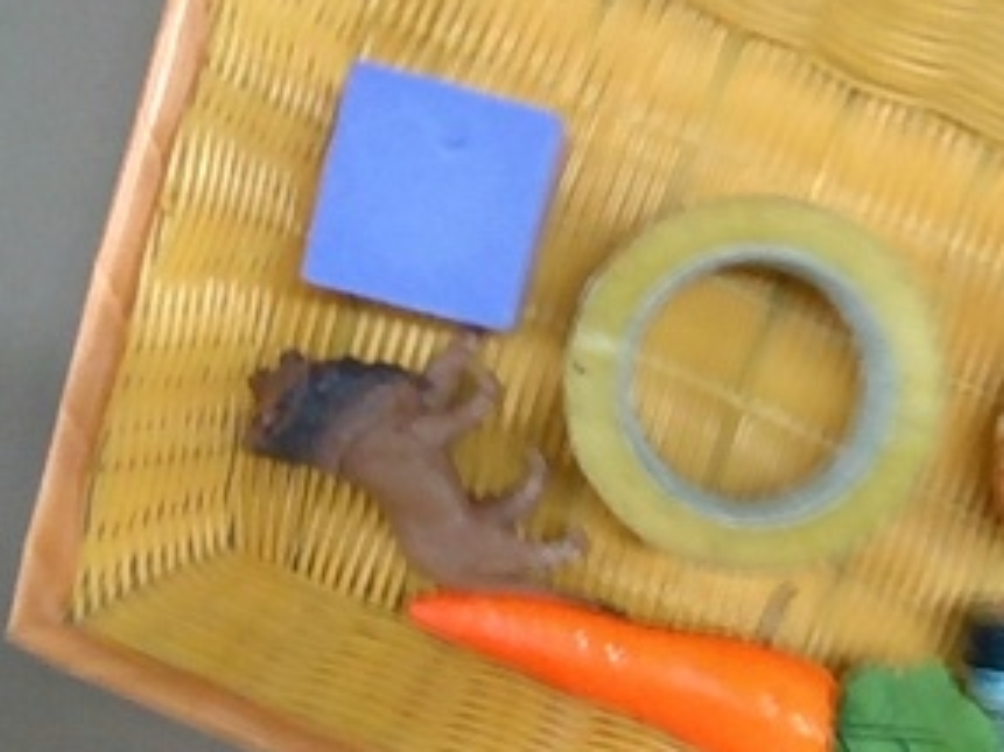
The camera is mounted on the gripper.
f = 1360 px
Based on the photo, is the tape narrow enough to grip with fingers that open to 20 centimetres? Answer yes or no.
yes
Relative to the tape @ [806, 526], how far left/right, up/down and forward/back is the orange carrot @ [757, 704], using the camera's directions?
left 1.5 centimetres, down 5.6 centimetres and forward 0.9 centimetres
